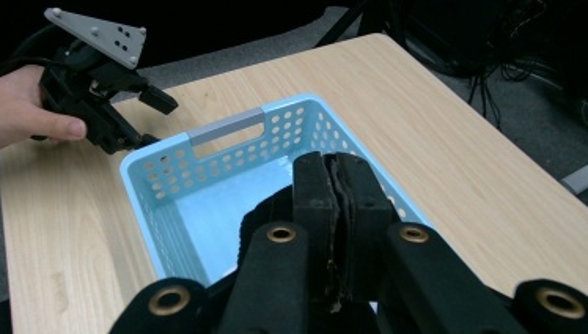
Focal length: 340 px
<question>Which sits closer to the camera, the basket located at (225,128) or the spot at (398,5), in this frame?</question>
<answer>basket located at (225,128)</answer>
<question>Which one is more distant from the lens: the spot at (489,191) or the spot at (579,129)?</question>
<answer>spot at (579,129)</answer>
<question>What's the camera's distance to the spot at (143,178), in inches? Just the number.</question>
<answer>12.6</answer>
<question>What depth would a depth sensor at the camera report for the spot at (18,227), in inches? Just the number.</question>
<answer>13.5</answer>
<question>I need to know: is the spot at (33,115) over 30 inches from the camera?</question>
<answer>no</answer>
<question>How far away does the spot at (264,249) sit from the point where this was shot, in inches? Just the number.</question>
<answer>2.6</answer>
<question>The spot at (579,129) and the basket located at (225,128): distance, in inches? Just the number.</question>
<answer>69.8</answer>
